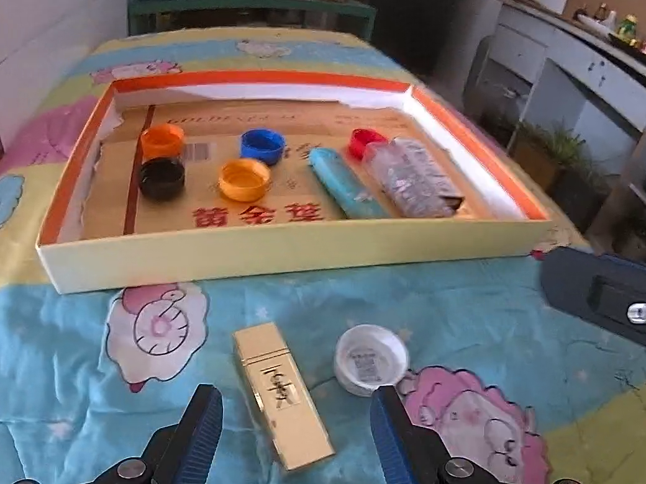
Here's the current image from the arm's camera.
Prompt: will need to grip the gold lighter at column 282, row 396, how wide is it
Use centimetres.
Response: Best guess: 1.9 centimetres.

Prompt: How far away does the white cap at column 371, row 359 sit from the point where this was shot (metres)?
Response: Maybe 0.160 metres.

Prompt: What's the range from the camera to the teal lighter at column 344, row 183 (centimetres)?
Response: Looks like 23.0 centimetres.

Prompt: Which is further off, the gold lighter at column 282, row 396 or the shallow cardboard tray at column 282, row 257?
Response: The shallow cardboard tray is more distant.

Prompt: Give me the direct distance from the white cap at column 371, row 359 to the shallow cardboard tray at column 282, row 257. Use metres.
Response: The distance is about 0.064 metres.

